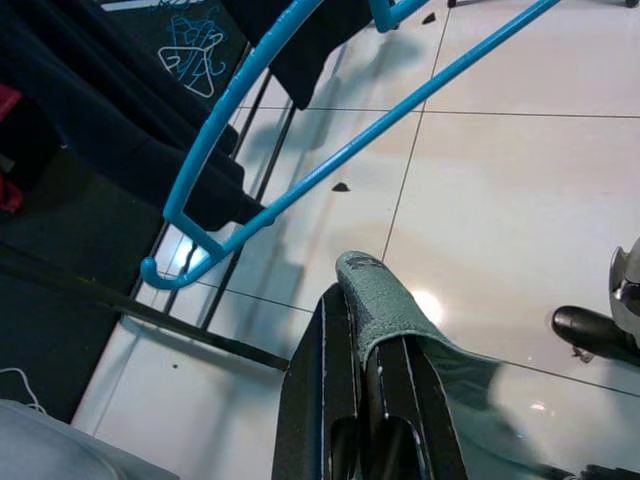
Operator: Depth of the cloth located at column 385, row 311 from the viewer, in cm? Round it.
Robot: about 8 centimeters
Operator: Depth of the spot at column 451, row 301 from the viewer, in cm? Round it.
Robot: about 80 centimeters
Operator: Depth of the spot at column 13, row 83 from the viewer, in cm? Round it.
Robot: about 36 centimeters
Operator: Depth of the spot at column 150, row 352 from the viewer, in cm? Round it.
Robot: about 100 centimeters
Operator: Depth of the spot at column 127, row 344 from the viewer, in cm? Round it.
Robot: about 104 centimeters
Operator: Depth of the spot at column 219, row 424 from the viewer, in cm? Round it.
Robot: about 85 centimeters
